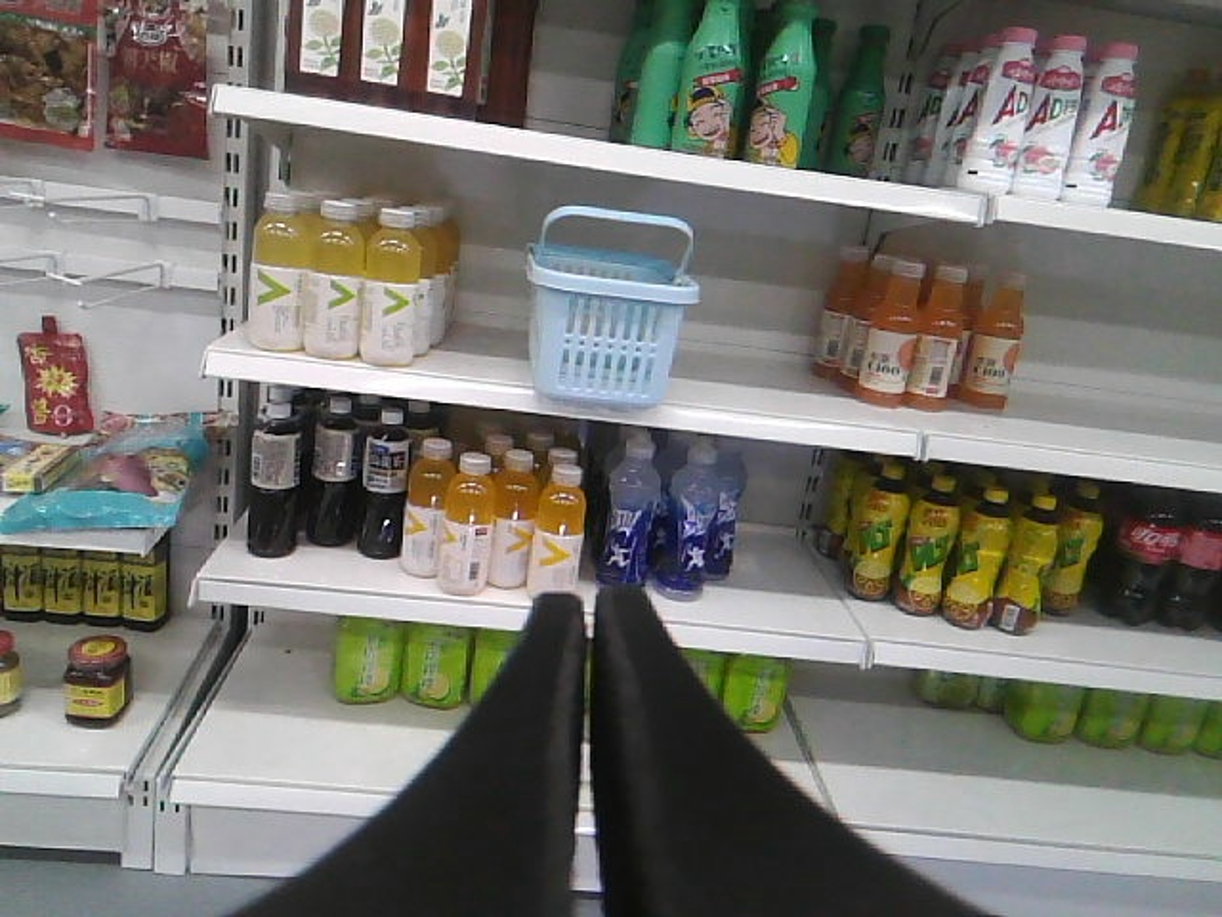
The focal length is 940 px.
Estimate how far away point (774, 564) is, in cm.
145.5
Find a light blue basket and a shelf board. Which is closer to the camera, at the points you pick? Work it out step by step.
Light blue basket: at (608, 306), depth ≈ 104.9 cm
Shelf board: at (774, 610), depth ≈ 131.5 cm
Compare the depths: 104.9 < 131.5
Answer: light blue basket
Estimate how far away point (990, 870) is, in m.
1.316
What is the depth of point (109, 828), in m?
1.223
